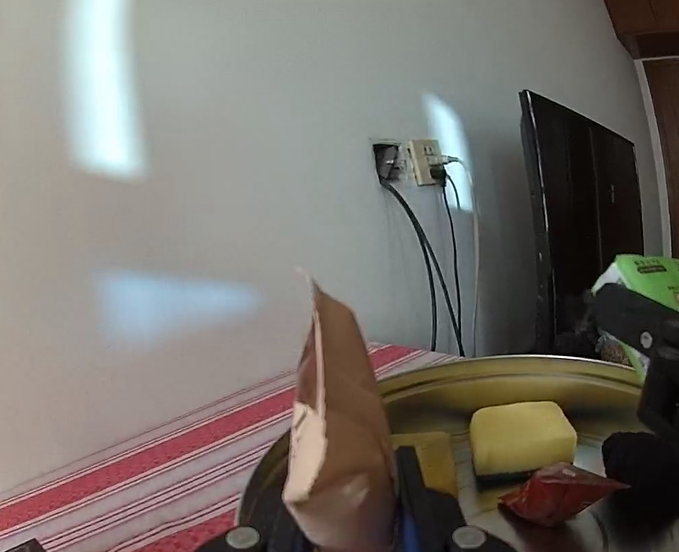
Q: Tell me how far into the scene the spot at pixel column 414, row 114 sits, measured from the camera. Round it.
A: approximately 71 centimetres
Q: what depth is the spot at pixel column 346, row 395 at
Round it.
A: approximately 8 centimetres
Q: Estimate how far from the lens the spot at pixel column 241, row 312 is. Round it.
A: approximately 51 centimetres
